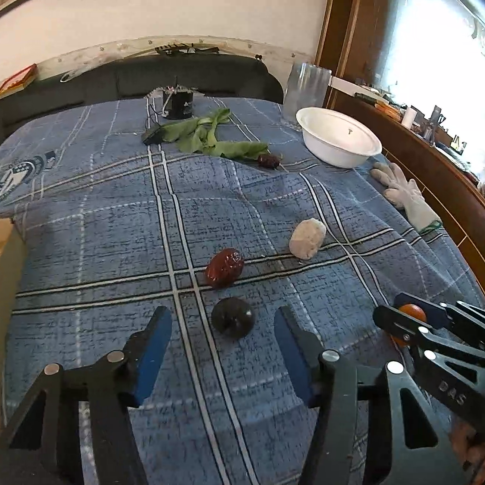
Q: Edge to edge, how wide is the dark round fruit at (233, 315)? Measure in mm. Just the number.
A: 25
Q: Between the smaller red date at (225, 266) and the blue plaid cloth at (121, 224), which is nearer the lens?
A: smaller red date
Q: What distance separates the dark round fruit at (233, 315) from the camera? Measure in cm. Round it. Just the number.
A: 13
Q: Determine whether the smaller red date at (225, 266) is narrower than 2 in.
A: yes
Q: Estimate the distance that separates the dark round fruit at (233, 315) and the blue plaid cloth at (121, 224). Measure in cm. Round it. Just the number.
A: 12
